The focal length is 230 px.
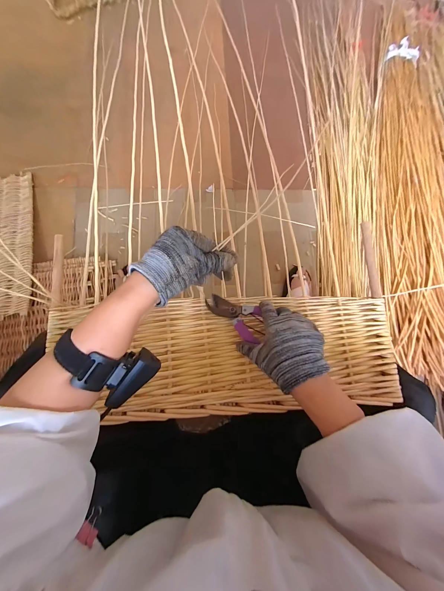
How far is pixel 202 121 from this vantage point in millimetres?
836

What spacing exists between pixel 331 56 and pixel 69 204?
1.213 m

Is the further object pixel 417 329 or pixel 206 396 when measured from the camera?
pixel 417 329

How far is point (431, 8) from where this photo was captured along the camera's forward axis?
980 millimetres

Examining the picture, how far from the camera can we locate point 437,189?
0.836 meters

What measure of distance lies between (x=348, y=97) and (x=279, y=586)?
4.483 ft

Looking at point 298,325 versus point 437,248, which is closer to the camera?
point 298,325

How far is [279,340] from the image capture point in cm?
29.7

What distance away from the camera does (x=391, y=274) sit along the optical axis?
0.806 metres

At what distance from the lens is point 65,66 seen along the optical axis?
0.930 meters

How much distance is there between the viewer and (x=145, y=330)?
0.378m

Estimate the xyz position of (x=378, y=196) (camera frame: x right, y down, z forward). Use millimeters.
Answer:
(591, -376, 867)

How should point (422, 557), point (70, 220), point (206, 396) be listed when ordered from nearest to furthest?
point (422, 557) < point (206, 396) < point (70, 220)

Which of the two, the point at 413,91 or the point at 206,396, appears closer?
the point at 206,396

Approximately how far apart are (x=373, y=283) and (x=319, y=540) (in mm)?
790

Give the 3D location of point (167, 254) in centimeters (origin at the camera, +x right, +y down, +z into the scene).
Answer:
(-5.7, -4.4, 24.2)

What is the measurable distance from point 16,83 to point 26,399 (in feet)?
4.274

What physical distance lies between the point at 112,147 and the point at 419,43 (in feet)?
4.386

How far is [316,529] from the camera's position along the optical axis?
25.0 centimetres

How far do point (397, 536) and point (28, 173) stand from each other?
1.253 meters

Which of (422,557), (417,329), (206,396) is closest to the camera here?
(422,557)

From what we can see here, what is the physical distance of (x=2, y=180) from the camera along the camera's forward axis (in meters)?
0.817

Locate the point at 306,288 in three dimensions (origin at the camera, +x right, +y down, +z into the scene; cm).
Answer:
(28.1, -2.3, 76.3)
